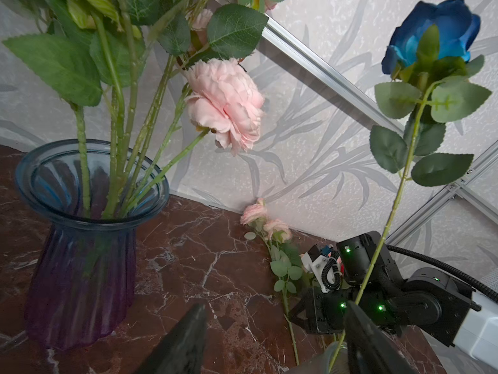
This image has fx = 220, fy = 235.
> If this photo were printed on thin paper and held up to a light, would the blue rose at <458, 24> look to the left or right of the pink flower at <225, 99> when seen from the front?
right
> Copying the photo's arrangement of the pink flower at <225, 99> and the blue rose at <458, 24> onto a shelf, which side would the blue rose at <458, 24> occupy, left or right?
right
